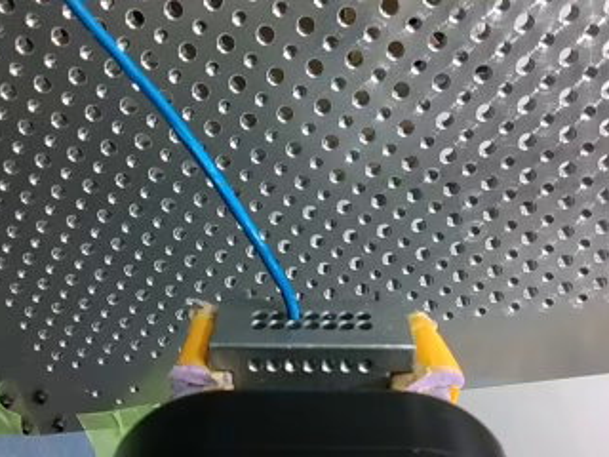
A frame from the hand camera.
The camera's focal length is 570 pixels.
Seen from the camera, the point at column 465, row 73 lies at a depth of 27.5 cm.
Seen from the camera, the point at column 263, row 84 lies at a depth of 28.5 cm.
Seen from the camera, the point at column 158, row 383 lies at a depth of 40.0 cm.
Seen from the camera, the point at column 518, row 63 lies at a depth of 27.2 cm.
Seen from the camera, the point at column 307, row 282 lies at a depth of 34.7 cm.
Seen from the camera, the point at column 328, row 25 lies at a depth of 26.8 cm.
